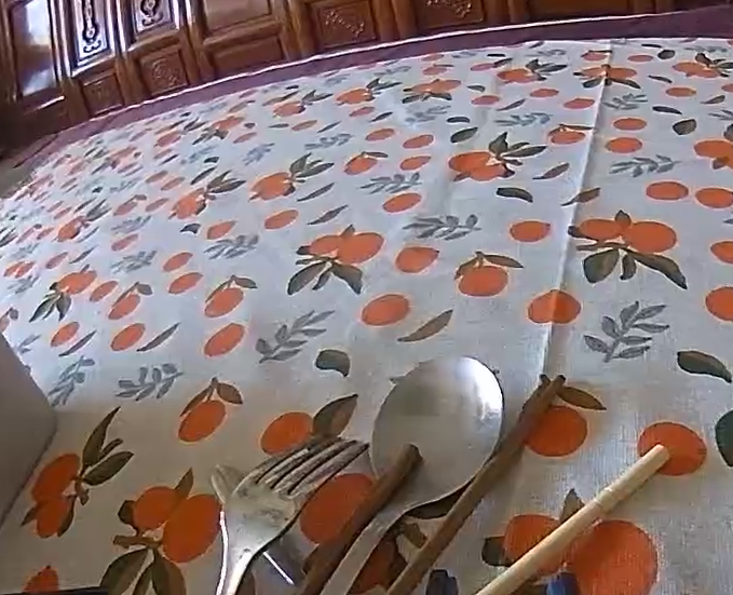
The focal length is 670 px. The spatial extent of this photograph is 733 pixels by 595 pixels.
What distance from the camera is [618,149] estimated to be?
350 millimetres

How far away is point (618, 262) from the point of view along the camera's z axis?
0.260 m

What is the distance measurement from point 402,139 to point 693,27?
72.7cm

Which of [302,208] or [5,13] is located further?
[5,13]

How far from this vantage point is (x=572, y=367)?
218 millimetres

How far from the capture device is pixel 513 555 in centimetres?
16.5

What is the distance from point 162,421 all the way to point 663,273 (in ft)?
0.693

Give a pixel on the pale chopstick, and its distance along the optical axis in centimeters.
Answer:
(560, 536), 16.1 centimeters

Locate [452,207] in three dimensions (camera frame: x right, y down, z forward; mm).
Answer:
(43, -46, 337)

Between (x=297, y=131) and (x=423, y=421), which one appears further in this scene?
(x=297, y=131)

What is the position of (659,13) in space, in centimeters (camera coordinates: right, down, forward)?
(48.1, -53.0, 102.9)

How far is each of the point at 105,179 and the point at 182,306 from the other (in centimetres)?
33.5

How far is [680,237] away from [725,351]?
78 mm

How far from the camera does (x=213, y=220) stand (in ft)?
1.367

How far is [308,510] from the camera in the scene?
0.661 feet

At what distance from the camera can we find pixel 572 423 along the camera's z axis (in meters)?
0.198

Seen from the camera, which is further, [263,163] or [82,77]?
[82,77]

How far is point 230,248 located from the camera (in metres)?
0.374
